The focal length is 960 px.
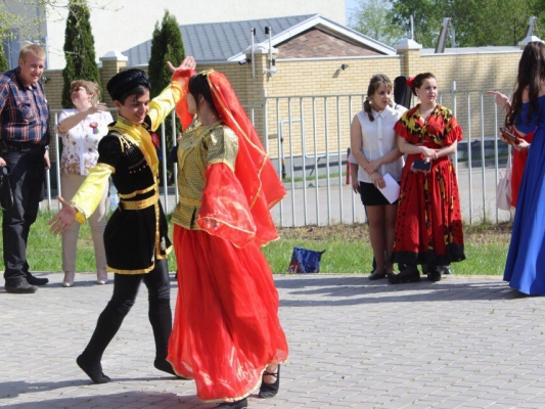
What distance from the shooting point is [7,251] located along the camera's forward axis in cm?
860

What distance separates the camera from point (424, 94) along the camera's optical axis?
8.36 meters

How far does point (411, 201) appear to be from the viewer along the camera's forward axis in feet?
27.6

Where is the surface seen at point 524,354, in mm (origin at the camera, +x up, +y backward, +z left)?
(-933, -5995, -1567)

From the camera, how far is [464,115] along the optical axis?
2735 centimetres

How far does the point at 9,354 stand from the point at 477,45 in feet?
188

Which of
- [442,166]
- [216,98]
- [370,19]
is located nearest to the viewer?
[216,98]

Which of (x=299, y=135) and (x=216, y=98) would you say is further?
(x=299, y=135)

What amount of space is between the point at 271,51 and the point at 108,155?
60.3 ft

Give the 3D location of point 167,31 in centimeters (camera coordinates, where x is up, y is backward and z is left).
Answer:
(392, -2167, 238)

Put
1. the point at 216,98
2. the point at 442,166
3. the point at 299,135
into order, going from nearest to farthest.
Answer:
1. the point at 216,98
2. the point at 442,166
3. the point at 299,135

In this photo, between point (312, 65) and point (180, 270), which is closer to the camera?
point (180, 270)

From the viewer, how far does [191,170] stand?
5203 millimetres

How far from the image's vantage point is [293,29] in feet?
98.1

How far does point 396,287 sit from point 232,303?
144 inches

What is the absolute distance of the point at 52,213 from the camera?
13504 mm

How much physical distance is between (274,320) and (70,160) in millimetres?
4104

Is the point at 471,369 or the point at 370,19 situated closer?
the point at 471,369

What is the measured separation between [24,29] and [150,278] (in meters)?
10.4

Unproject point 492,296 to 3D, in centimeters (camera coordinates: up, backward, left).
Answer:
(-74, -783, -179)

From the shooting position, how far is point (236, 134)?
5120 mm

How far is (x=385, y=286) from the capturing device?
8517mm

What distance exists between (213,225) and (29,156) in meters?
4.19
